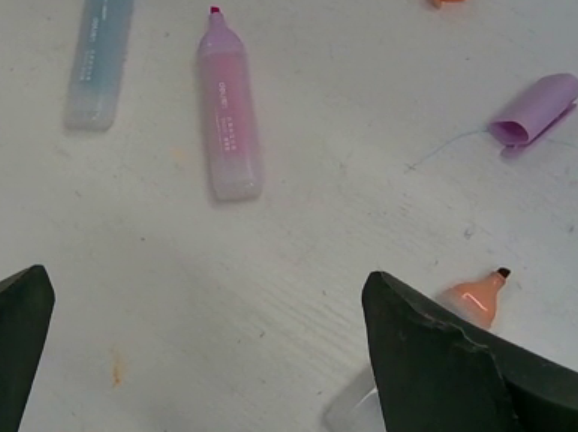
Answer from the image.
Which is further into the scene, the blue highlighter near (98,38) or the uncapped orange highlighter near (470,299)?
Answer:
It's the blue highlighter.
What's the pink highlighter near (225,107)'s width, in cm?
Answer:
2.6 centimeters or so.
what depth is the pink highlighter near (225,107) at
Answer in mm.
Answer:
I'd estimate 283 millimeters.
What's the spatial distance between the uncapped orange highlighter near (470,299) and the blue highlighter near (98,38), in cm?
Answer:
Close to 21.7 centimeters.
